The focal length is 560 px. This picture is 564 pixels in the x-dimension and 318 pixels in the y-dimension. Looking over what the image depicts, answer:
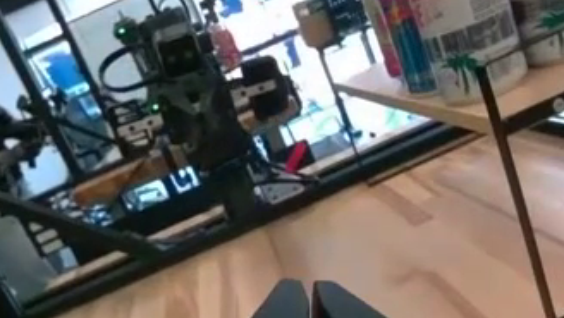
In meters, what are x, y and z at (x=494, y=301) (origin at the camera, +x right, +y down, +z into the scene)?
(0.155, 0.104, 0.406)

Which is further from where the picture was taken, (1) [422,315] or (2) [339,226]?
(2) [339,226]

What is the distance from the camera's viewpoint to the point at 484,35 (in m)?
0.350

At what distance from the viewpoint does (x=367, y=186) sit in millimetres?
753

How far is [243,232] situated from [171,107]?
256 millimetres

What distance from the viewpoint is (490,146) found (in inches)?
28.05

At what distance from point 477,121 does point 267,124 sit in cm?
30.1

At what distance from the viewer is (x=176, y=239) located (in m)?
0.757

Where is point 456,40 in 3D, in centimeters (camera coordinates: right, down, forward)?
(10.7, -7.2, 35.7)

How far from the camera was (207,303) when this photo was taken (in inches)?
23.38

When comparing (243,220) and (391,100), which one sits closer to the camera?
(391,100)

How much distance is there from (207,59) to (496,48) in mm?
319

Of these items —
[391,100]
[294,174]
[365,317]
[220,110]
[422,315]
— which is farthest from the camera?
[294,174]

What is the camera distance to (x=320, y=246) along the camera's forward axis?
62.0cm

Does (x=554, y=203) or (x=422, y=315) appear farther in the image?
(x=554, y=203)

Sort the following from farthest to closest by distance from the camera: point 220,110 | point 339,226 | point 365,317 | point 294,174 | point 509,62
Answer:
point 294,174 > point 339,226 > point 220,110 > point 509,62 > point 365,317

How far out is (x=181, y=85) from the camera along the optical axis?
573mm

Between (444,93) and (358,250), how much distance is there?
234 millimetres

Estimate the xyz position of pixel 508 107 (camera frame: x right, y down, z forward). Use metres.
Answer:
(0.131, -0.029, 0.333)

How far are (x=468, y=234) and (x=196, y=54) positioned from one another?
321 mm

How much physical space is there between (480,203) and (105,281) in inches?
19.38

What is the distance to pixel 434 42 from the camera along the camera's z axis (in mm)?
369

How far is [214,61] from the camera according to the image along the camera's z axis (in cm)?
59.1
